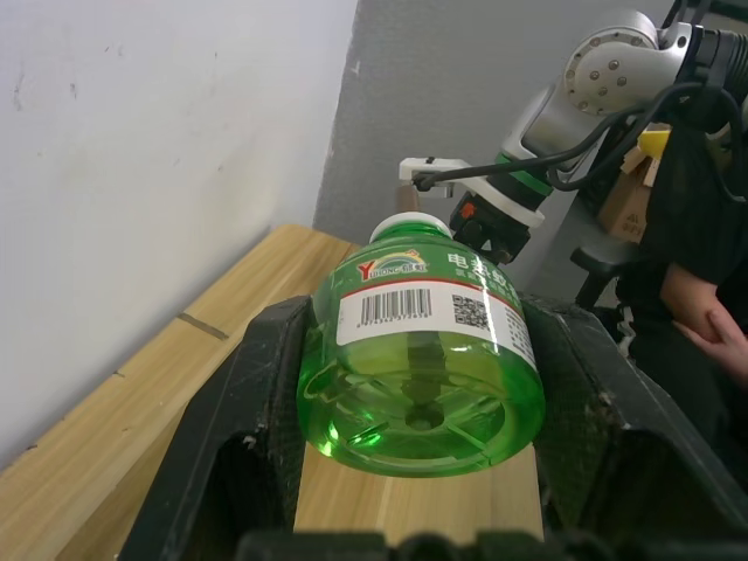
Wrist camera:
[request] With y measured upward from the image's bottom edge, which of the small white cap located at (406, 216) or the bottle located at (418, 382) comes first when sorting by y descending?
[reply] the small white cap
[request] In a y-up frame laid over the photo, is the y component of the offset vector from the bottle located at (418, 382) toward the small white cap located at (406, 216) negative or positive?
[reply] positive
